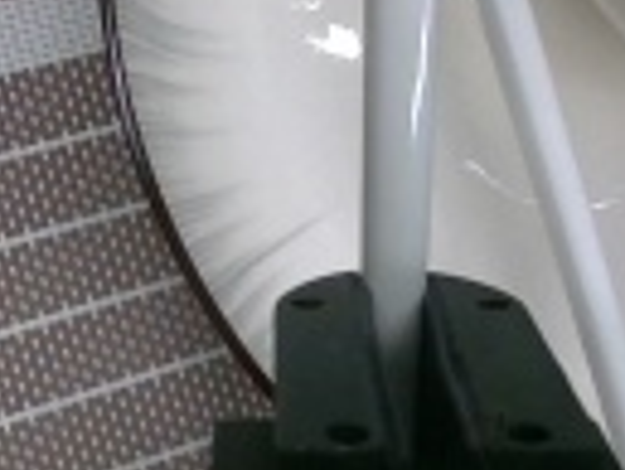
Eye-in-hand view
Q1. Estimate the distance from the camera to the plate at (x=254, y=79). Measure in inches. Leave out the unit.
A1. 6.4

Q2. Pixel (x=588, y=331) is how far from the camera? Measure in inches. Leave out the unit.
A2. 5.7

Q3. How far away does pixel (x=482, y=205) sit from the point where this was shot? Measure in inches. Leave out the unit.
A3. 6.9

Q4. How far into the scene is pixel (x=123, y=225), counting from the camera? Measure in inches. Leave out the unit.
A4. 6.5

Q5. Which is nearest the camera out of pixel (x=234, y=109) and pixel (x=588, y=467)?
A5. pixel (x=588, y=467)

Q6. Give me the depth of pixel (x=65, y=147). Measure in inches. Leave out the unit.
A6. 6.5

Q7. Say the depth of pixel (x=118, y=370). Measure in inches. Leave out the unit.
A7. 6.4

Q8. I want to know how far the plate at (x=254, y=79) is from pixel (x=588, y=331). Measure in inches. Leave out the unit.
A8. 2.5

